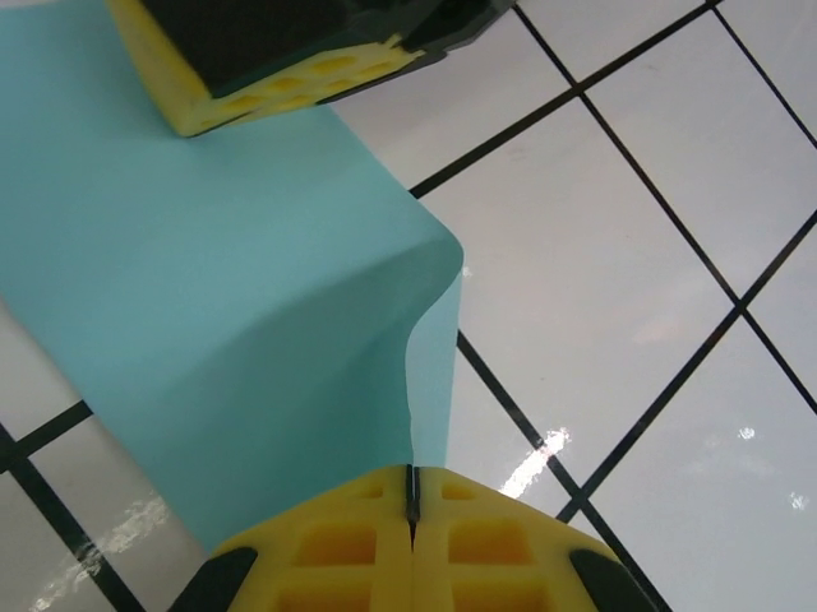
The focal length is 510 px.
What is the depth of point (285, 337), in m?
0.129
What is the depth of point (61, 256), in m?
0.117
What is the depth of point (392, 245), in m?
0.144
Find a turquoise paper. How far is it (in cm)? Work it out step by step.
Pixel: (227, 286)
Endpoints: (61, 367), (349, 133)
Size in pixels = √((349 - 61)² + (367 - 133)²) = 371 px
Actual size ≈ 9.6 cm
Depth = focal length · actual size / size in pixels = 510 · 9.6 / 371 = 13.2 cm
